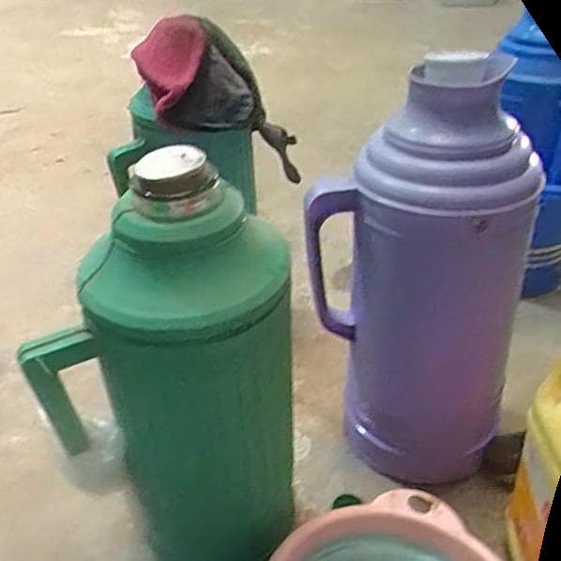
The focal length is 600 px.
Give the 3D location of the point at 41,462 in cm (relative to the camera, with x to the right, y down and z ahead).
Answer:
(-23.5, 18.0, 59.0)

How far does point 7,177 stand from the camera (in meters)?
1.19

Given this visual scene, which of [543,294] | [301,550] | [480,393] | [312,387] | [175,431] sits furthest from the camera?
[543,294]

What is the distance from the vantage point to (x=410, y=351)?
54.3cm

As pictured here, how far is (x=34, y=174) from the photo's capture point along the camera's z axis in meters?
1.20

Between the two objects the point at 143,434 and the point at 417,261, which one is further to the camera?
the point at 417,261

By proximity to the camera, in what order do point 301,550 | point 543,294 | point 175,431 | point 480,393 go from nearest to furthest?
point 175,431
point 301,550
point 480,393
point 543,294

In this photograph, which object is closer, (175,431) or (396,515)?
(175,431)

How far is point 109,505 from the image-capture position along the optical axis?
552 millimetres

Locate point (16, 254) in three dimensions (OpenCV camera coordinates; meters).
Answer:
(-0.436, -0.043, 0.988)

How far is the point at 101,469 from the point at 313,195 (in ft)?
0.82

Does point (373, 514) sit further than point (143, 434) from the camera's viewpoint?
Yes

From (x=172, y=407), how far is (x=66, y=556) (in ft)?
0.83

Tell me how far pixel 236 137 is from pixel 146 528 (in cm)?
37.1

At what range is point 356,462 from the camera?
59.2cm

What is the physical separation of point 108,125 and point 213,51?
848mm

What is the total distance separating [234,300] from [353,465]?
331 mm

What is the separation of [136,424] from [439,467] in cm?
30.5

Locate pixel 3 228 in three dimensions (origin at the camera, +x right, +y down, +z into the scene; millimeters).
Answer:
(-490, -92, 1056)

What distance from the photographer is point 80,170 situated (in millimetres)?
1187

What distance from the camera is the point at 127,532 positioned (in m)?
0.54

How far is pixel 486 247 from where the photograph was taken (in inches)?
17.58

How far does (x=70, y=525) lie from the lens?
54.8 cm
